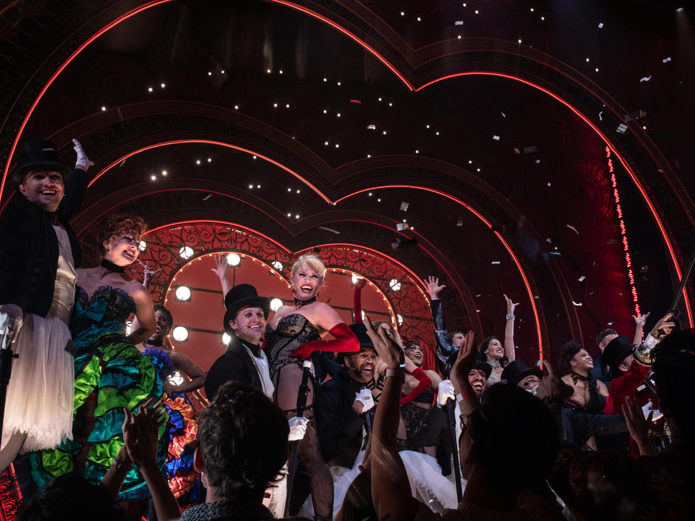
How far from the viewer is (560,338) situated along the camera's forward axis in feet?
29.2

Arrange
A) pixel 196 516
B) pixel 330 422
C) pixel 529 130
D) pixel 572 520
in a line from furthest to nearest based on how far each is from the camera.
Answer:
1. pixel 529 130
2. pixel 330 422
3. pixel 572 520
4. pixel 196 516

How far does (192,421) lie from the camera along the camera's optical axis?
13.3 ft

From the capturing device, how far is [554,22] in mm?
6633

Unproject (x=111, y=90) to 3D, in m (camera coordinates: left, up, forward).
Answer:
(2.79, 2.01, 6.88)

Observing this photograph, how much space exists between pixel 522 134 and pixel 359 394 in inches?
197

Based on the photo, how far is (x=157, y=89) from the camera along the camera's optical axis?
286 inches

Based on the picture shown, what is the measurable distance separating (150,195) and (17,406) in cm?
662

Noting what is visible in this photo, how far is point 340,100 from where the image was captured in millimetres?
7738

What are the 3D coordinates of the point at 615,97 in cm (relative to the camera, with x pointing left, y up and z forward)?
(-311, 188, 678)

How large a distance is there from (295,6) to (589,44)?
3.35 m

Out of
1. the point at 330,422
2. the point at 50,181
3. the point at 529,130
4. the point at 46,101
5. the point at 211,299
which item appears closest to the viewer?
the point at 50,181

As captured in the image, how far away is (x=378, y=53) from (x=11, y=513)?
5.66 metres

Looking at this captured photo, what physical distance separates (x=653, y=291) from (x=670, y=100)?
7.80 ft

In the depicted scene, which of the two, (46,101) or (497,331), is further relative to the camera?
(497,331)

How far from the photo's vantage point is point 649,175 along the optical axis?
675cm

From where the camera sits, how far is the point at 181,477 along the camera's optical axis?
374 cm

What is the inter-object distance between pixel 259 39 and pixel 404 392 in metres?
4.37

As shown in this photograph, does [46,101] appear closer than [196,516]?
No

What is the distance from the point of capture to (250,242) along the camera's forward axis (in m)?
9.66

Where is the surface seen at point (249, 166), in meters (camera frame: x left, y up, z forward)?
(1.49, 1.43, 8.84)

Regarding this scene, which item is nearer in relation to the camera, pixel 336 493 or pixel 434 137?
pixel 336 493

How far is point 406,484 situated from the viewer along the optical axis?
161 cm
